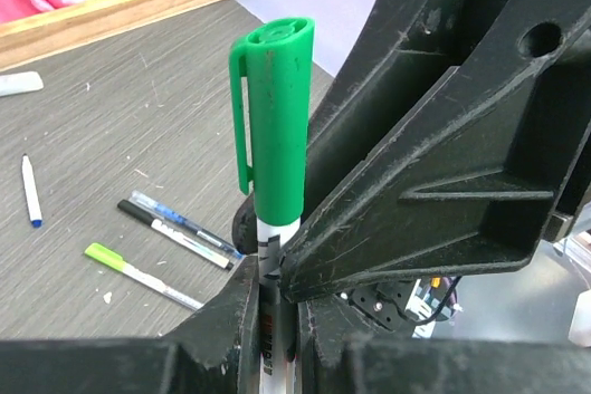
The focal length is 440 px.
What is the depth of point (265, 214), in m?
0.09
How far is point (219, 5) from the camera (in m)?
0.72
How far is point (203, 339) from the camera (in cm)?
8.0
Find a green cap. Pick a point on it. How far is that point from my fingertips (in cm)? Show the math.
Where the fingertips would meet: pixel (274, 267), depth ≈ 14.9 cm
Green cap: pixel (273, 56), depth ≈ 7.0 cm
Ahead = object depth − fingertip depth = 7.0 − 14.9 = -7.9 cm
Right of the fingertips ≈ 0.1 cm
Down from the fingertips ≈ -4.3 cm
Total distance = √(ahead² + right² + down²) = √((-7.9)² + 0.1² + (-4.3)²) = 9.0 cm
